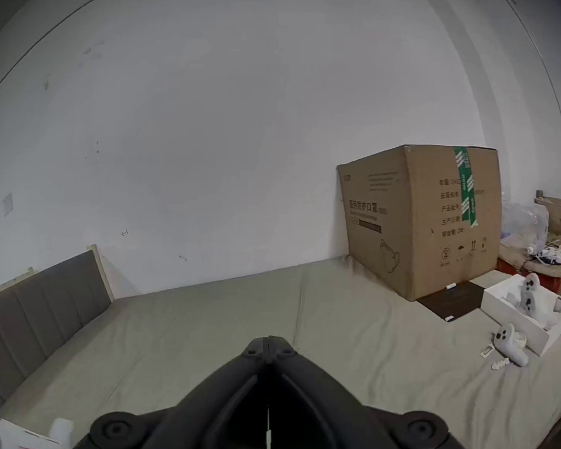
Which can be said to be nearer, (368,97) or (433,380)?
(433,380)

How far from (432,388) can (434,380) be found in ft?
0.074

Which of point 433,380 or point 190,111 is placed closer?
point 433,380

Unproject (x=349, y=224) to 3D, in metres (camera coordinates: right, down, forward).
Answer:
(0.372, -0.004, 1.156)

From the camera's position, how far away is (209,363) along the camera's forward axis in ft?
1.626

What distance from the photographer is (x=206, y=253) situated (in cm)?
115.9

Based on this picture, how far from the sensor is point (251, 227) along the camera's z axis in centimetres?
116.6

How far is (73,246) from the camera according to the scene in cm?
105.3

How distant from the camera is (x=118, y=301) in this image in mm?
1060

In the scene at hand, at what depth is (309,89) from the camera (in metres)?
1.093

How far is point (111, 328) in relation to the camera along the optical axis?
724 millimetres

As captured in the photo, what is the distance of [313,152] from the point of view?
114.7 centimetres

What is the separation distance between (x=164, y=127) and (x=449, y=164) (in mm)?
1317

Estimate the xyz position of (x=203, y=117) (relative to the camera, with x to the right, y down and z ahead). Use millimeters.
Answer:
(-401, -589, 1062)

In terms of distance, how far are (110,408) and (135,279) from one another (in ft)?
3.179

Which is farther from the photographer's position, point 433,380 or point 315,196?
point 315,196

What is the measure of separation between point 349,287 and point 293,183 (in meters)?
0.610

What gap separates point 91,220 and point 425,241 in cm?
171.4

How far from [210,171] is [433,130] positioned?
1446mm

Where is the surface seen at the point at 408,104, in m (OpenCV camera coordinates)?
(0.822, -0.790, 1.150)

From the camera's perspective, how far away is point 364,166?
856 millimetres

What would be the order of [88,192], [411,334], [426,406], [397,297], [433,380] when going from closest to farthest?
[426,406], [433,380], [411,334], [397,297], [88,192]

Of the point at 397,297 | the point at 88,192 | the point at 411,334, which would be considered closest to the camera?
the point at 411,334
